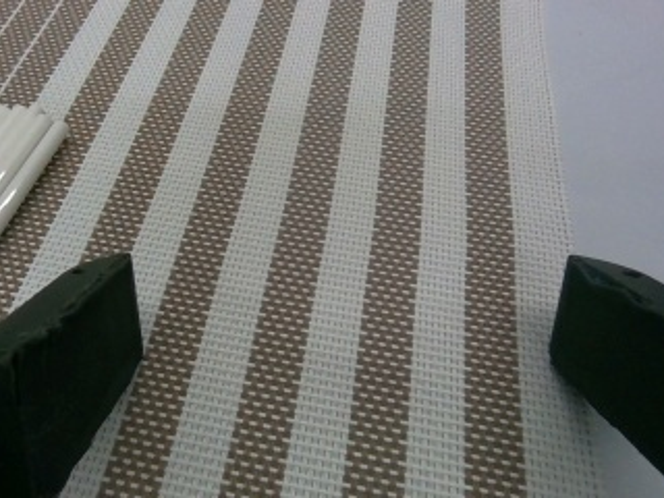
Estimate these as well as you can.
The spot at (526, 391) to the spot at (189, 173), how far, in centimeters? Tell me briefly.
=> It comes to 9.4 cm.
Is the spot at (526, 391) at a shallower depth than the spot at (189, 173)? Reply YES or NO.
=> YES
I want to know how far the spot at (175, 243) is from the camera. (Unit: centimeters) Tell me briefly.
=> Somewhere near 10.7 cm.
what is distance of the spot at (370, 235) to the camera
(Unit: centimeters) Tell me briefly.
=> It's about 11.1 cm away.
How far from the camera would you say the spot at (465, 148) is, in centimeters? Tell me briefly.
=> About 12.6 cm.
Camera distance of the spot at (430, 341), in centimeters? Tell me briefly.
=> The spot at (430, 341) sits about 10.0 cm away.
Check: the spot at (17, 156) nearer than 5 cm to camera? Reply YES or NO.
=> NO
